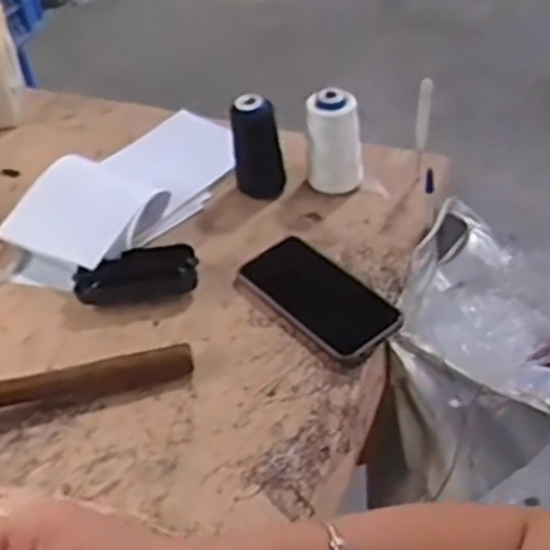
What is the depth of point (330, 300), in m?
0.724
